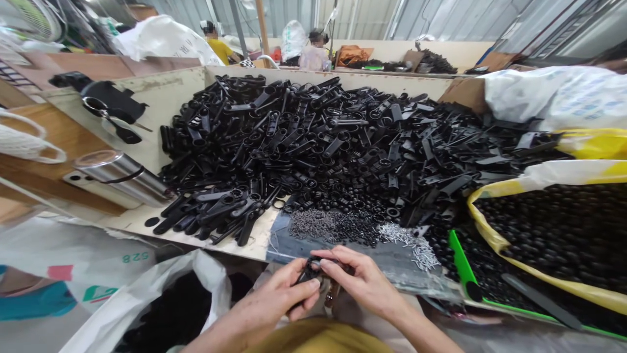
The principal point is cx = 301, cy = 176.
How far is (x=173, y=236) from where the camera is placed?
0.337 meters

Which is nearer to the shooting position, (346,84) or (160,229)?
(160,229)

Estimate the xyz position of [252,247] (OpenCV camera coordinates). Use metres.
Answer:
(-0.104, 0.200, 0.326)

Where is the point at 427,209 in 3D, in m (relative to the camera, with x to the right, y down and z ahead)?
(0.294, 0.104, 0.359)

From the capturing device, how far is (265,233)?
0.349 metres

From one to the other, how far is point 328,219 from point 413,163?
11.30 inches

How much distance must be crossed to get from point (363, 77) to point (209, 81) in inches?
19.38

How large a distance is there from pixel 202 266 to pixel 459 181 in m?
0.703

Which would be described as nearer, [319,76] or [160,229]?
[160,229]

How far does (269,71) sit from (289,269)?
25.88 inches

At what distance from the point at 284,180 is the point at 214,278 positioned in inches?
15.70

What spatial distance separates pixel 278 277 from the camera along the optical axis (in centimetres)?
22.3

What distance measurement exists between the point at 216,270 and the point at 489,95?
0.964 m

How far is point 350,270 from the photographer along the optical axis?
0.842ft

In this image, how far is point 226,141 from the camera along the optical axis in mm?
451

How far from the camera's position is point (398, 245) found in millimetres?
334

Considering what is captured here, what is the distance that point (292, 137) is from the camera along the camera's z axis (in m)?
0.380

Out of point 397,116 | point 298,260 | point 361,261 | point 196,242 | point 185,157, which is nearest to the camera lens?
point 361,261

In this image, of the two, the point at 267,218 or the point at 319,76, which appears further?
the point at 319,76

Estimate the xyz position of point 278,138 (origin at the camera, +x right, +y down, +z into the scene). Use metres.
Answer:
(-0.058, -0.123, 0.385)

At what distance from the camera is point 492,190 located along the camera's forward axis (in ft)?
1.044

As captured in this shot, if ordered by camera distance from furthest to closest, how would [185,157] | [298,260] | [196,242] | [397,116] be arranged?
[185,157] > [397,116] > [196,242] > [298,260]

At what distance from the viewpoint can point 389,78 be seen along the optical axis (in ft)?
1.440
